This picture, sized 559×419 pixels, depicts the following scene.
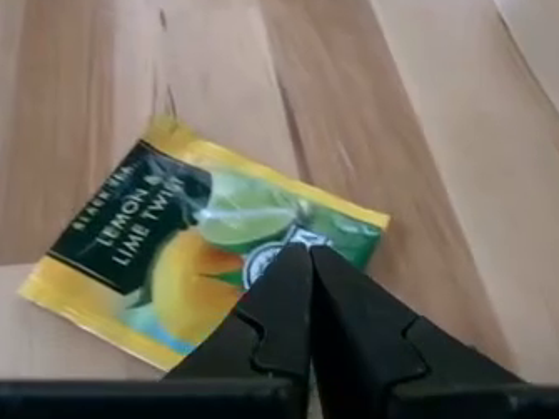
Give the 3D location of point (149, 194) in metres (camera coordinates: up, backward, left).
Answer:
(0.005, -0.156, 0.038)

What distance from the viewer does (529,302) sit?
151mm

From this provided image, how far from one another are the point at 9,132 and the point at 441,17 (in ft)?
0.545

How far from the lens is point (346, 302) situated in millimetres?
80

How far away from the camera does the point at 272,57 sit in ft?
0.634

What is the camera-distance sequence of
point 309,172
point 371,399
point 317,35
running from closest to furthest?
point 371,399 → point 309,172 → point 317,35

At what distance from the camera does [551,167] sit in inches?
6.99

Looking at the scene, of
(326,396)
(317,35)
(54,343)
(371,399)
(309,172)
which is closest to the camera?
(371,399)

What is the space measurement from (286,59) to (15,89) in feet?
0.305

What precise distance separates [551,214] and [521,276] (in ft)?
0.086

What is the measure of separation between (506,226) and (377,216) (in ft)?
0.130

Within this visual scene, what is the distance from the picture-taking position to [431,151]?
0.176 meters

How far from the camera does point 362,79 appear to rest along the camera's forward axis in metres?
0.191

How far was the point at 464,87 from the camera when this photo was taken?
194 mm

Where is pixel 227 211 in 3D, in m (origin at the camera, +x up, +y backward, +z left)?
(0.000, -0.155, 0.015)

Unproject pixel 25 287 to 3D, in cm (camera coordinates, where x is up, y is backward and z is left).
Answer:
(-2.0, -13.8, 6.5)

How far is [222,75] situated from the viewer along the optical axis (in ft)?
0.611

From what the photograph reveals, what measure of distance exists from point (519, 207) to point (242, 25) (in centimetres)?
11.7

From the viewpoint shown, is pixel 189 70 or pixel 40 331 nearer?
pixel 40 331

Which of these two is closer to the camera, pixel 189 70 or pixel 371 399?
pixel 371 399

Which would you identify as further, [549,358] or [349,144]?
[349,144]

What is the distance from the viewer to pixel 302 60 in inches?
7.64

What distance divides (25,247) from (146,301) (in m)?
0.038
